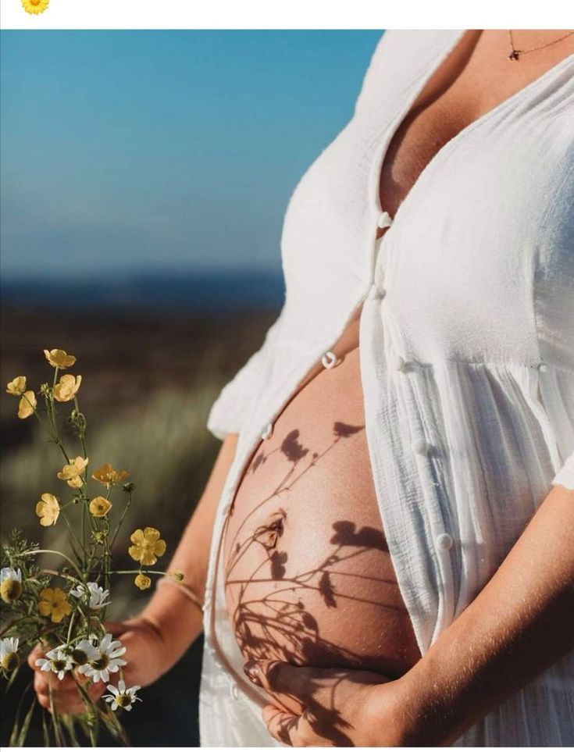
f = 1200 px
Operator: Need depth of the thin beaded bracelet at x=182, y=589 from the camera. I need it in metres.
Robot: 1.276
